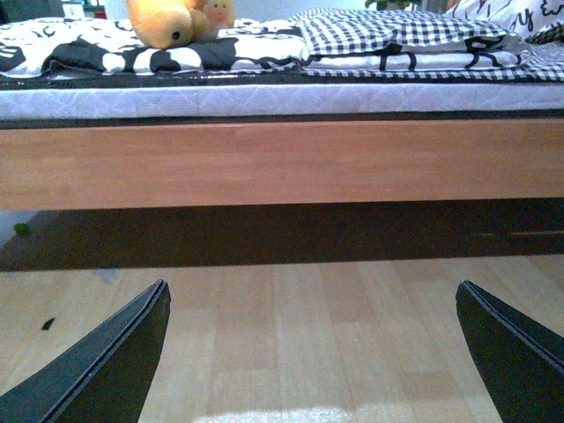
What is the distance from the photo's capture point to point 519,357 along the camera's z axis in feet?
0.255

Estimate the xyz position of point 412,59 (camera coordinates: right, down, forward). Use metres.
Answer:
(0.277, -0.329, 0.735)

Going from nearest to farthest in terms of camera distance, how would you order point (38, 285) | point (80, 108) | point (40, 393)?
1. point (40, 393)
2. point (80, 108)
3. point (38, 285)

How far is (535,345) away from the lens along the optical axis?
7.3 centimetres

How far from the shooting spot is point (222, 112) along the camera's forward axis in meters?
0.689

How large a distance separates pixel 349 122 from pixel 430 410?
21.71 inches

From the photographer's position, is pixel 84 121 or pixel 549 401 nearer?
pixel 549 401

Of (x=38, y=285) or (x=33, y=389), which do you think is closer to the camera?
(x=33, y=389)

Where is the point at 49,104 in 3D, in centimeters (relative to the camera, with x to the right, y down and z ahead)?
(-44.7, -21.4, 67.0)

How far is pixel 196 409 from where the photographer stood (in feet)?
2.077

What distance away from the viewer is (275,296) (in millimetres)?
880

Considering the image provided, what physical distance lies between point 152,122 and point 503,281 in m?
0.940

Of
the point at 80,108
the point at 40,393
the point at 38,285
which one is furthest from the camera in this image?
the point at 38,285

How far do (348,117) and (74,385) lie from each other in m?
0.703

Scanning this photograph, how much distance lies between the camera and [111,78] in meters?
0.689

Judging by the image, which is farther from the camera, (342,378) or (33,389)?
(342,378)

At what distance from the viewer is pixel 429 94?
69.5 cm

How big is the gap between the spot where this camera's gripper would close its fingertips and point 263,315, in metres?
0.762

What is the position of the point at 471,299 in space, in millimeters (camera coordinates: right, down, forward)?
(51, 23, 94)

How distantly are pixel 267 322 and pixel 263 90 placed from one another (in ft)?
1.670

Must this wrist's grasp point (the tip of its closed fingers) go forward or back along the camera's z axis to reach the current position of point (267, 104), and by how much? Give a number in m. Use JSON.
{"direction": "forward", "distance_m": 0.587}

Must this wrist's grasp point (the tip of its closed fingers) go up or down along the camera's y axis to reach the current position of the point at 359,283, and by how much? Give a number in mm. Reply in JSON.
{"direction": "down", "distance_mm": 156}

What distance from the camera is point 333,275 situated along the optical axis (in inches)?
37.02

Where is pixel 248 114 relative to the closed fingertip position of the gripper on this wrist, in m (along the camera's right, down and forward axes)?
(-0.073, -0.223, 0.596)

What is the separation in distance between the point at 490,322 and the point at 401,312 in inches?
31.95

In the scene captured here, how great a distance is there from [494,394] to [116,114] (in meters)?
0.743

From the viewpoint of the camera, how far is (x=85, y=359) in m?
0.069
